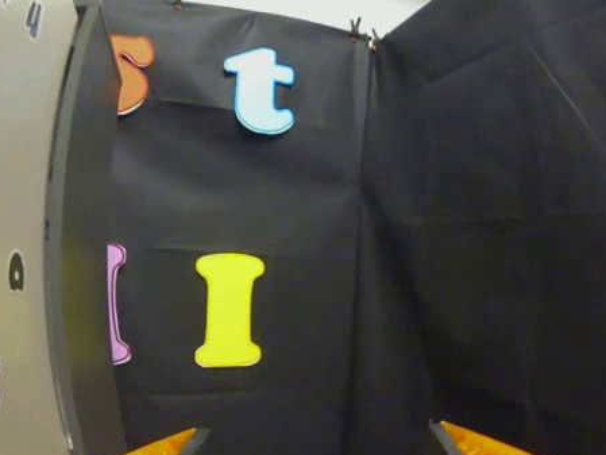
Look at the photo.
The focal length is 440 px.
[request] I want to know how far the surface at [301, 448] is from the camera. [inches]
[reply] Its depth is about 40.7 in.
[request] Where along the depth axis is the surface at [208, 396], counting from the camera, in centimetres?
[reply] Its depth is about 94.4 cm.
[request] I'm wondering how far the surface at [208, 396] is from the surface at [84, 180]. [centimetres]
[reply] About 68.7 cm.
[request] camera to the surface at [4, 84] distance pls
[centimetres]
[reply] It's 25.7 cm away.
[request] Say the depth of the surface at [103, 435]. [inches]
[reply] Close to 19.8 in.
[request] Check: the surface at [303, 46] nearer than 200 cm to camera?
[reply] Yes.
